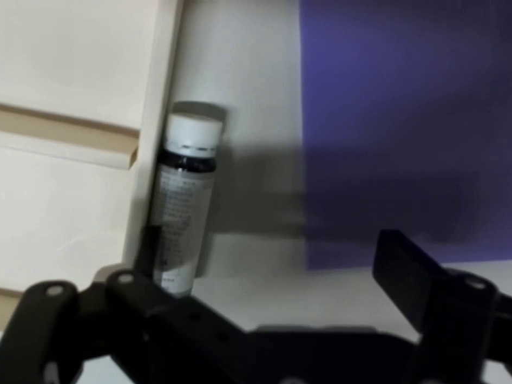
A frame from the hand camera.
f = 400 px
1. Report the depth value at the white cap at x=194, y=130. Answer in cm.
Approximately 14.9 centimeters
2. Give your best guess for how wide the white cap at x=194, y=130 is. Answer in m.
Approximately 0.021 meters
